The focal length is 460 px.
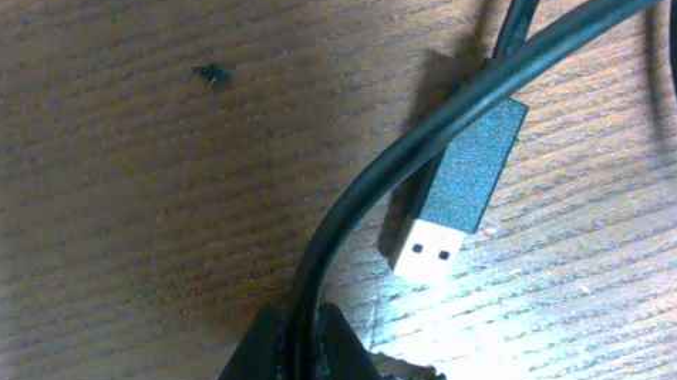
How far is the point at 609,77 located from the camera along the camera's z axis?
101mm

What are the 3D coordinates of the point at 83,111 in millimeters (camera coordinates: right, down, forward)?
(-49, -15, 84)

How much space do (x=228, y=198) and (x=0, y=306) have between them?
5.1 cm

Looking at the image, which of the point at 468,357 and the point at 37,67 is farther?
the point at 468,357

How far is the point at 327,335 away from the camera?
3.03 inches

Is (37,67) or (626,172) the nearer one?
(37,67)

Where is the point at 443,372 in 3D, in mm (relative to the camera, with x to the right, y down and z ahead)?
(23, 40, 106)

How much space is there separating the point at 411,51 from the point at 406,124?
1.5 centimetres

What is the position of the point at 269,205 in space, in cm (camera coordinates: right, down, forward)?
(-1.4, 0.3, 9.3)

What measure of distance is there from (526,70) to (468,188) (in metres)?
0.029

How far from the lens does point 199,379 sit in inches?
3.82

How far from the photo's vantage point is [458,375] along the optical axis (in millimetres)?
107

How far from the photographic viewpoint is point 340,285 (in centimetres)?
9.9

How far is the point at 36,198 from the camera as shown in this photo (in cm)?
8.5

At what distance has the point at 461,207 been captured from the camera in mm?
93

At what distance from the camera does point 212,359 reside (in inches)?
3.81

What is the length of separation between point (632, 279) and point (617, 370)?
2.2 cm

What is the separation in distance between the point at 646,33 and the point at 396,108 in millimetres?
56

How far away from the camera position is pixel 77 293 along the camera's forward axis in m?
0.090
